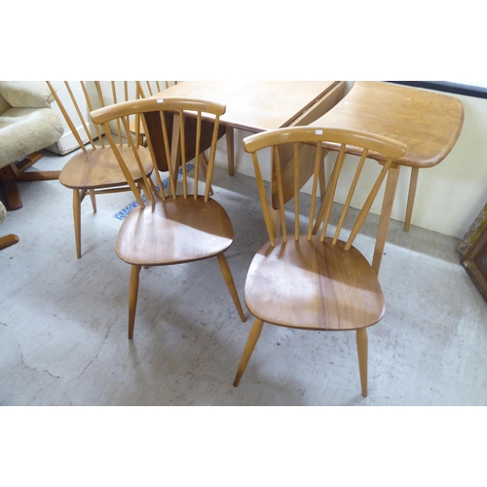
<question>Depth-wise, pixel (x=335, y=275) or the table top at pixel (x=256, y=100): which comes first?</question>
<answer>pixel (x=335, y=275)</answer>
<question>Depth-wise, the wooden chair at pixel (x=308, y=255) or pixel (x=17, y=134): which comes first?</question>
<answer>wooden chair at pixel (x=308, y=255)</answer>
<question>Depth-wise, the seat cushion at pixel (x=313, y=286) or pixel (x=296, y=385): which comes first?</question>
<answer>seat cushion at pixel (x=313, y=286)</answer>
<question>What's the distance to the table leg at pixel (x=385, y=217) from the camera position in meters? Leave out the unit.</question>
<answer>1.49</answer>
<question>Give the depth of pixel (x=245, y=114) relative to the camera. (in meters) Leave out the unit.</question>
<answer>1.60</answer>
